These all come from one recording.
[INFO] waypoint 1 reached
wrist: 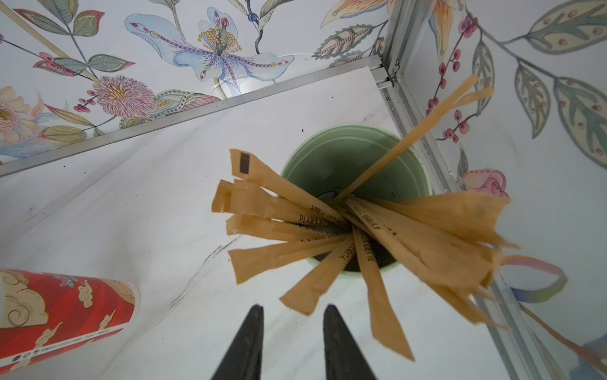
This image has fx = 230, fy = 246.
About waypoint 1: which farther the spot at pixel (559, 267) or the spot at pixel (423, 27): The spot at pixel (423, 27)
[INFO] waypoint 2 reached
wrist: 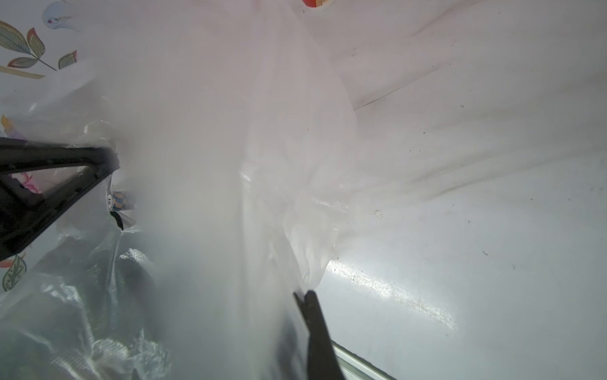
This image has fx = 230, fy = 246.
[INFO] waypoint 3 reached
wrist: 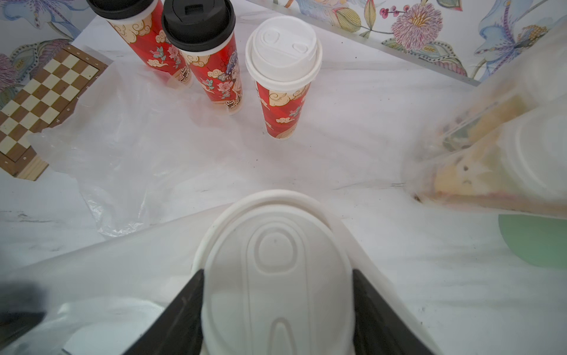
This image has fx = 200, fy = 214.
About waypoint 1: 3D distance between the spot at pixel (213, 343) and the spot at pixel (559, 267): 389 millimetres
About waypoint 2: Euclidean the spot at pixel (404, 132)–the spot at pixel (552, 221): 157 millimetres
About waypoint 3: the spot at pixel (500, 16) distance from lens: 351 millimetres
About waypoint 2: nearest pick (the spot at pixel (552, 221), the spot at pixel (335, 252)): The spot at pixel (552, 221)
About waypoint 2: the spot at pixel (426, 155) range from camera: 263 millimetres
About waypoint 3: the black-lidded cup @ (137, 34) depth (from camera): 281 millimetres
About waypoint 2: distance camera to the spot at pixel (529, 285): 229 millimetres
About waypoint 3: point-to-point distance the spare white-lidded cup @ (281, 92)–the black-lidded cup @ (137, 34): 231 millimetres
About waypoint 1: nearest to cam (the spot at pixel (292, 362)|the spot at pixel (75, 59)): The spot at pixel (292, 362)
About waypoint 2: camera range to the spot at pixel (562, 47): 209 millimetres
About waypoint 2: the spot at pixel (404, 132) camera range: 272 millimetres
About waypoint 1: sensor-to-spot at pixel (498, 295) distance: 314 millimetres
